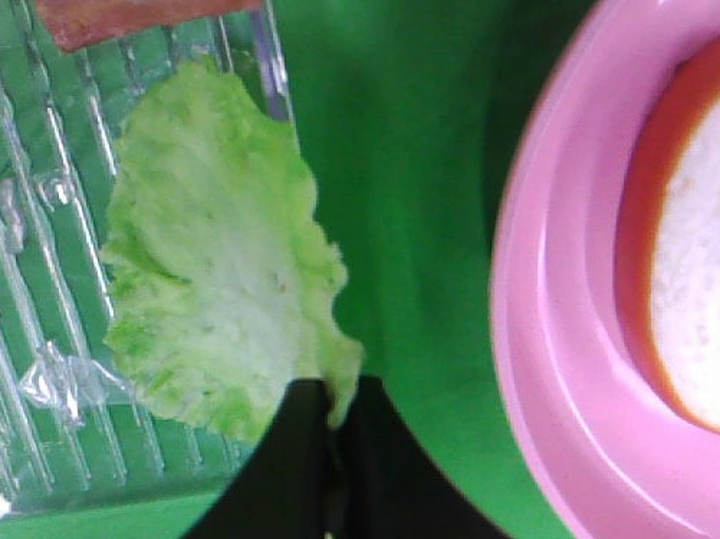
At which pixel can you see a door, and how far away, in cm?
not in the image

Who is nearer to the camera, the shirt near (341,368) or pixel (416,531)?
not in this picture

Locate the pink plate with one point.
(562,406)

hey which is further back, pixel (453,318) or the lettuce near (210,260)
pixel (453,318)

please estimate depth for pixel (459,292)
19 centimeters

